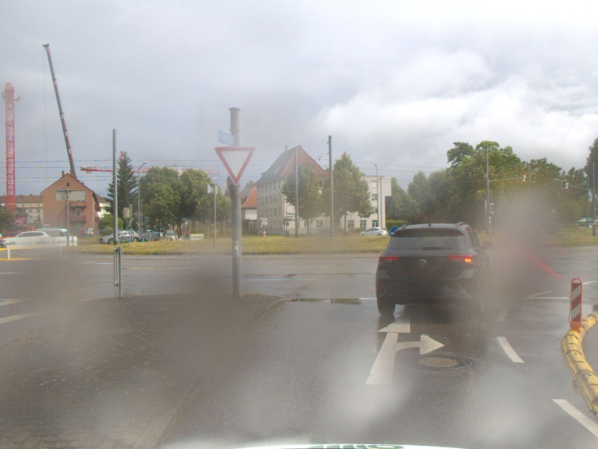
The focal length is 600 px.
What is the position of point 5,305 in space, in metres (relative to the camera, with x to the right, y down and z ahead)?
(-6.43, 1.69, 13.53)

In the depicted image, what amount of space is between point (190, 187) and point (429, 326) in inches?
215

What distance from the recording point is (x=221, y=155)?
12.0m

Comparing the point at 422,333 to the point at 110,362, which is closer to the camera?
the point at 110,362

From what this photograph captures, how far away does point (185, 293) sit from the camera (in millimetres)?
12149

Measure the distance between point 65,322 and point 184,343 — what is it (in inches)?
120

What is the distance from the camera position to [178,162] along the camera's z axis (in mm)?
11872

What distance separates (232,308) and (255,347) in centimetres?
314

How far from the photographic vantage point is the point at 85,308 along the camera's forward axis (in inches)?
438

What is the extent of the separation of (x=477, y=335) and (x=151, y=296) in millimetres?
6898

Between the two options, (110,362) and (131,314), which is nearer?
(110,362)

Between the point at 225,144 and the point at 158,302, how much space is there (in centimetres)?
327

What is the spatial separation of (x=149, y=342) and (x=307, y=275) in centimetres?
1075

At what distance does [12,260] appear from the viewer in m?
31.1

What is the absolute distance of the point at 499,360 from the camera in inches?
354

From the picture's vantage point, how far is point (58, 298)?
1432cm

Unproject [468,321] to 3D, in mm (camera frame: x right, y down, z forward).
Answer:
(2615, 1428, 9240)

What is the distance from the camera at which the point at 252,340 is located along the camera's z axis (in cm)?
820

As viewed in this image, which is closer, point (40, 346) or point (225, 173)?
point (40, 346)

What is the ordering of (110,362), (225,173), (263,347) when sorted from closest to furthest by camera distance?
1. (110,362)
2. (263,347)
3. (225,173)

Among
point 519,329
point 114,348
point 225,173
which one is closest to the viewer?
point 114,348

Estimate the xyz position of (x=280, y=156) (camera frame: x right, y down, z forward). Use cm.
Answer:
(-38, -130, 1214)

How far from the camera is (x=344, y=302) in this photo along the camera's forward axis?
9749 mm
